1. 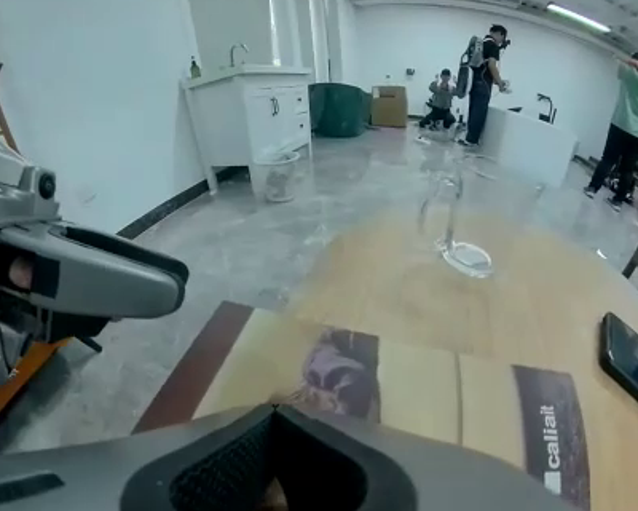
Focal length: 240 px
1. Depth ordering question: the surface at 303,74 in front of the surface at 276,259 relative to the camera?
No
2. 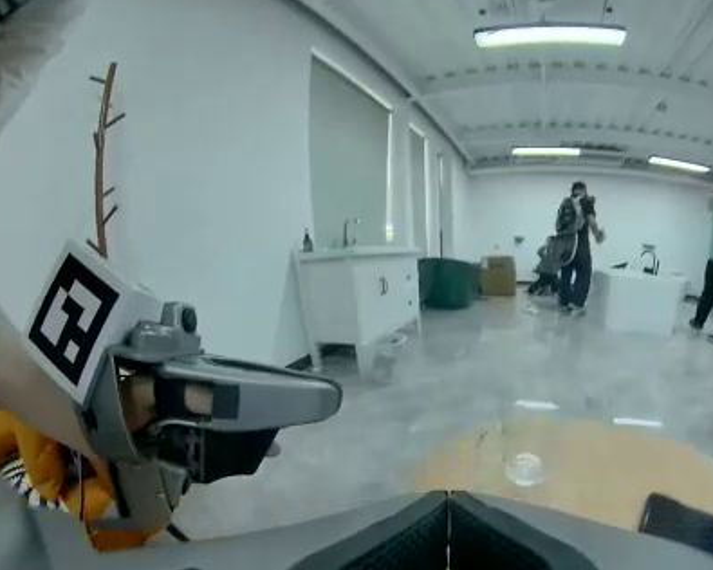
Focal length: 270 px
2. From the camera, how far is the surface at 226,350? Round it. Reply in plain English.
Along the camera's viewing axis, the surface at 226,350 is 152 cm out.
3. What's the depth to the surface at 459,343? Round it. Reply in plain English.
The estimated depth of the surface at 459,343 from the camera is 205 cm.
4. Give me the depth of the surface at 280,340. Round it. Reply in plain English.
Seen from the camera, the surface at 280,340 lies at a depth of 182 cm.
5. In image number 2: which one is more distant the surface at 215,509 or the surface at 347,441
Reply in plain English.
Measured from the camera, the farther of the surface at 215,509 and the surface at 347,441 is the surface at 347,441.
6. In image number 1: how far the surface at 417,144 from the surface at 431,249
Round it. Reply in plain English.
Straight-line distance, the surface at 417,144 to the surface at 431,249: 310 cm.
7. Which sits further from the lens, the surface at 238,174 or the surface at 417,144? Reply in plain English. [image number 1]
Seen from the camera, of the surface at 417,144 and the surface at 238,174 the further one is the surface at 417,144.
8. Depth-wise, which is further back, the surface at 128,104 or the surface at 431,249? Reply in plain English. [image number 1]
Comparing how far the surface at 128,104 and the surface at 431,249 are from the camera, the farther is the surface at 128,104.
